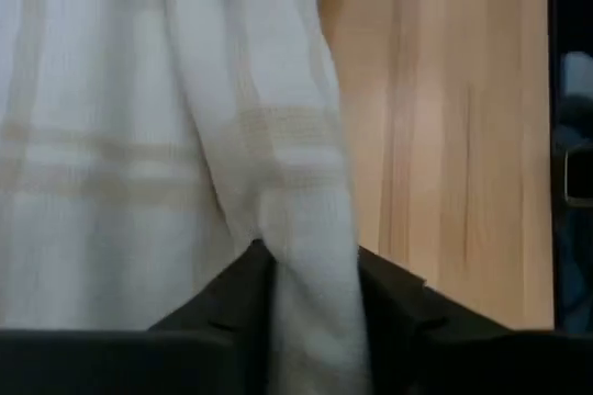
<question>The gripper tips — how far from the towel near (310, 288)? Use cm. Reply in plain English.</question>
<answer>Measured at the fingertips, my distance to the towel near (310, 288) is 2.5 cm.</answer>
